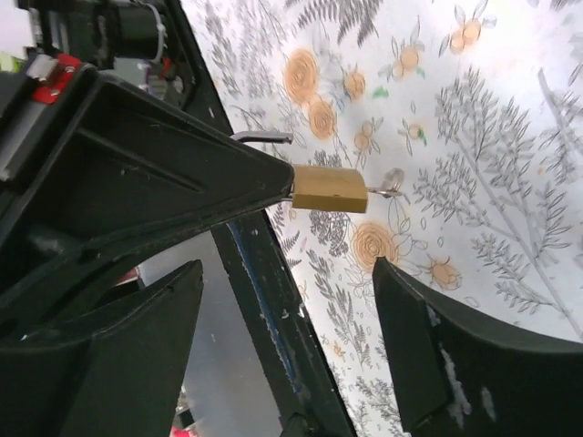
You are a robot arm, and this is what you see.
### How far do I need to slide sideways to line up with the padlock @ <329, 188>? No need to be exact.
right 17 millimetres

### Which way is the silver key @ <387, 187> from the fingertips, left or right, and how far? No need to be exact.
right 66 millimetres

### How much farther forward along the gripper's axis is the silver key @ <387, 187> than the fingertips? No need to be exact.
93 millimetres

### Suppose you drive the end effector forward by 11 millimetres. Would you still come up short of the padlock @ <329, 188>?
yes

